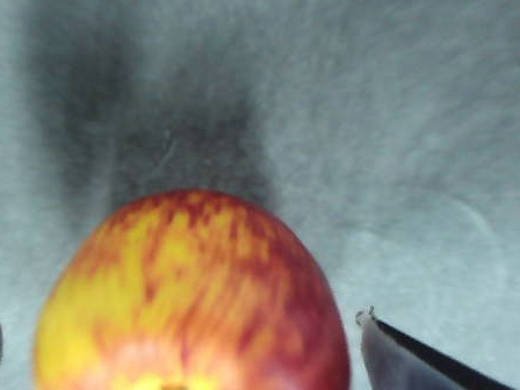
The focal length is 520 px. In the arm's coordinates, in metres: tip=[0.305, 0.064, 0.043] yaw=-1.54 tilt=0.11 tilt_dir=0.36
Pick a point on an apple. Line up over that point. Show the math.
Apple: pixel (192, 341)
Going straight down, the gripper lands at: (188, 330)
Gap right in the image ~ 0.001 m
Gap up in the image ~ 0.016 m, ignoring height (the point only appears below the landing spot because of the viewpoint)
Image right, in the arm's axes = (cos(yaw), sin(yaw)) = (cos(-1.54), sin(-1.54)) = (0.031, -1.000)
Image up, in the arm's axes = (-sin(yaw), cos(yaw)) = (1.000, 0.031)
Move = gap right * image right + gap up * image up = 0.001 * (0.031, -1.000) + 0.016 * (1.000, 0.031) = (0.016, -0.001) m
Target = tip + move = (0.305, 0.064) + (0.016, -0.001) = (0.321, 0.063) m
Distance to move = sqrt(0.016**2 + (-0.001)**2) = 0.016 m
Lined up before moving (within 0.02 m)? 0.016 < 0.02, so yes
